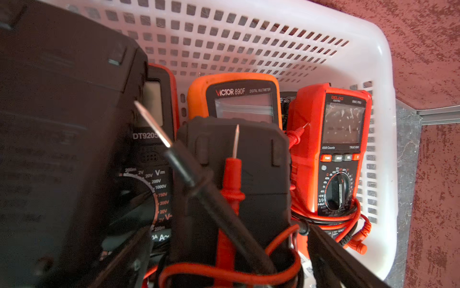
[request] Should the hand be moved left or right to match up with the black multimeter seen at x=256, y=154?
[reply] Right.
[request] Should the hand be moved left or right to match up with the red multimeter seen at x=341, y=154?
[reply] Right.
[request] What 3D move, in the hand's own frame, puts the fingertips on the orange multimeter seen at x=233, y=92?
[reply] Right 0.4 cm, up 6.5 cm and forward 6.0 cm.
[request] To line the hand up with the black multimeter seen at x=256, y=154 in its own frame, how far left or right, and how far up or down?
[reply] Right 1.4 cm and up 4.4 cm.
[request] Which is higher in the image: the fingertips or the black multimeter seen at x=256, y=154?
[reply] The black multimeter seen at x=256, y=154.
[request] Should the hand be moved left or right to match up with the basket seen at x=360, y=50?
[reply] Right.
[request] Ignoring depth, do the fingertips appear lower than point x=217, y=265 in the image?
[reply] No.
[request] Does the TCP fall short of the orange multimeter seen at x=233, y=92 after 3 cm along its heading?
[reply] Yes.
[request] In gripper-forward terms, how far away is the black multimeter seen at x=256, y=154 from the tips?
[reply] 1.1 cm.
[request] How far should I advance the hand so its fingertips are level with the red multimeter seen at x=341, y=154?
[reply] 8.3 cm.
